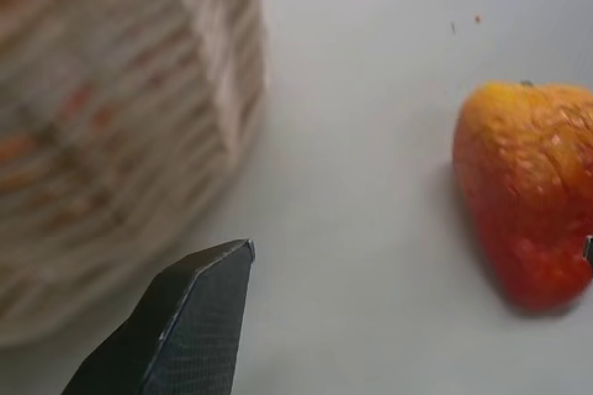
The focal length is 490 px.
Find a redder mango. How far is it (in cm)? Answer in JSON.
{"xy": [539, 149], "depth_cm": 14.2}
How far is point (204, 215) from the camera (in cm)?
17.4
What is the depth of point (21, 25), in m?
0.076
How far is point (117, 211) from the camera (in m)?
0.123
